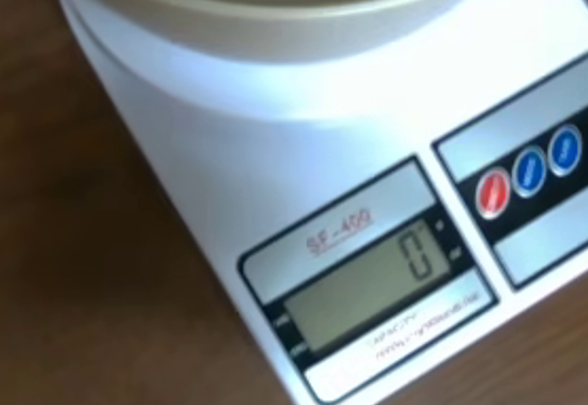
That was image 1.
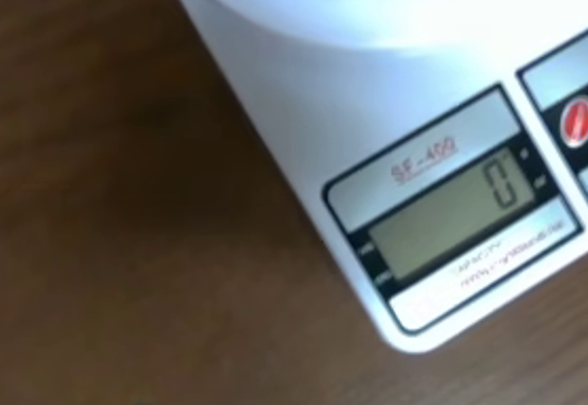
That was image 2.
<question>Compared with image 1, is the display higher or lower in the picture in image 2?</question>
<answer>Higher.</answer>
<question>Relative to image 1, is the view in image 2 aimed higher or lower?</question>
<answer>Lower.</answer>
